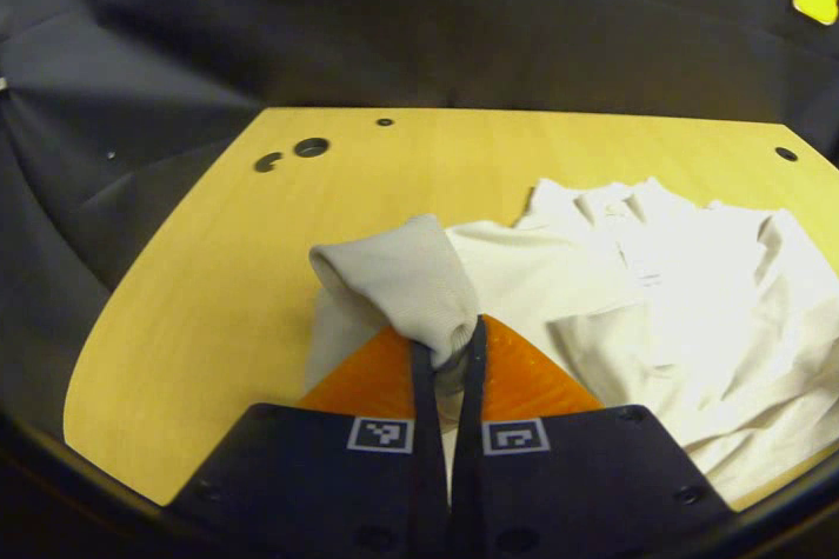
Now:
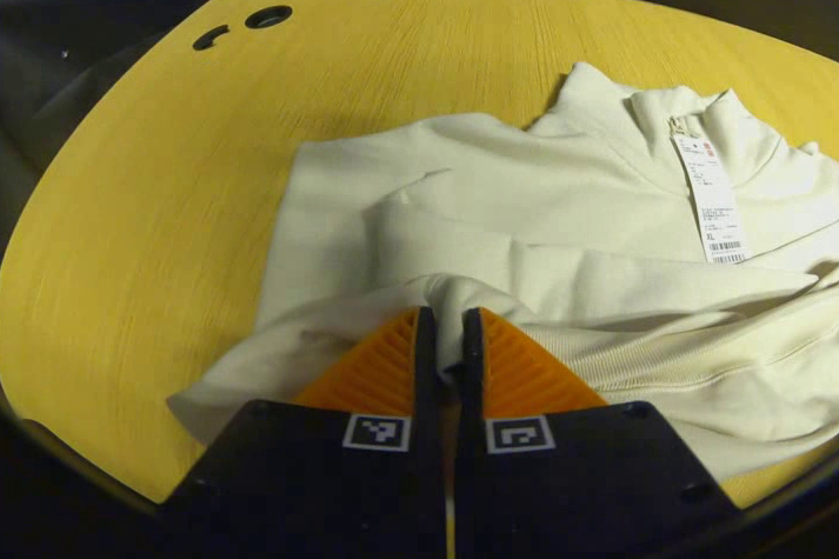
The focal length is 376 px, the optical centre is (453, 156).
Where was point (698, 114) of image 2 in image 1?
[626, 200]
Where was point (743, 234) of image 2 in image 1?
[663, 280]
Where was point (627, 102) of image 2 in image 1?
[576, 201]
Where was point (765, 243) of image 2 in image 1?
[682, 274]
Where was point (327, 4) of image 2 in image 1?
[354, 137]
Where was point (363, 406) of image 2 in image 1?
on the gripper
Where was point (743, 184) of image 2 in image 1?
[659, 243]
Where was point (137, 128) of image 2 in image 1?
[222, 230]
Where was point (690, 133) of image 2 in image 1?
[619, 213]
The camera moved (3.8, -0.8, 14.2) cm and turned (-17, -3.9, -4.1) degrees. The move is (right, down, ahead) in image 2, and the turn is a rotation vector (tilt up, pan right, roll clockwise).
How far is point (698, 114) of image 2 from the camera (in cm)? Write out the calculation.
Match in image 1: (626, 200)
Lens distortion: too large to triangulate
Depth ≈ 24.8 cm
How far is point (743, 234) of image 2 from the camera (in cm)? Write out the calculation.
Match in image 1: (663, 280)
Lens distortion: too large to triangulate
Depth ≈ 18.2 cm
